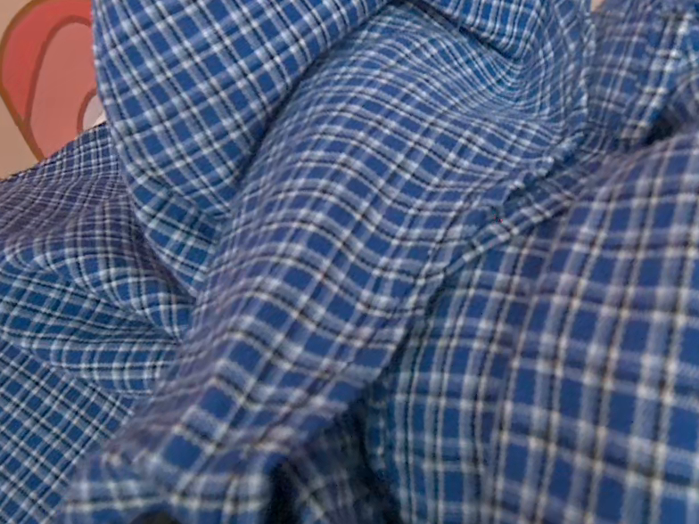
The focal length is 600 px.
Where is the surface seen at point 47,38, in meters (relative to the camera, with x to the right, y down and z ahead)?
(-0.159, -0.116, 0.360)

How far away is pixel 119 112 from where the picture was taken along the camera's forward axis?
0.125 m

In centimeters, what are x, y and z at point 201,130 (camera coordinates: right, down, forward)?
(-2.8, -2.5, 12.6)

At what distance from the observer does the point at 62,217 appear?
173 millimetres

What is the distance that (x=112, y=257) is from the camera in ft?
0.509

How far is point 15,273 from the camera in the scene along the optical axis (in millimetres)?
167

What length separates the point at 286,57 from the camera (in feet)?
0.403

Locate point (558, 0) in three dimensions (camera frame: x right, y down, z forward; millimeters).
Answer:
(48, -56, 125)

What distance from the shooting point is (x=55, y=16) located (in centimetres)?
36.1

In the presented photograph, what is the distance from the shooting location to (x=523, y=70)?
12.7cm

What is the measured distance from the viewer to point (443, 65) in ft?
0.404

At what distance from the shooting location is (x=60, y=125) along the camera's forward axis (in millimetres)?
376
